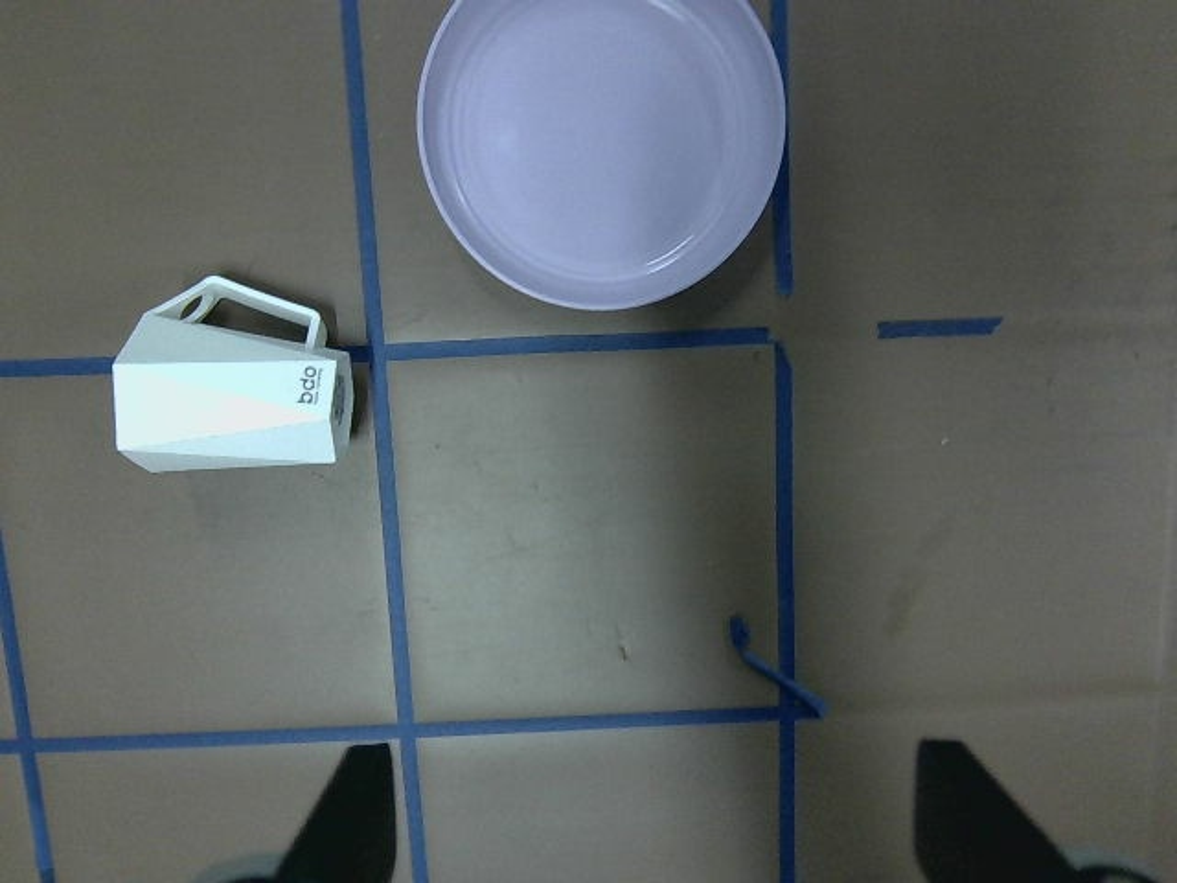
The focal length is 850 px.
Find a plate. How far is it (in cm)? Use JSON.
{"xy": [602, 137], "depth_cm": 48.0}
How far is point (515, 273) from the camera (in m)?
0.478
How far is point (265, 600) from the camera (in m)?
0.523
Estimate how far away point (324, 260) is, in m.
0.493
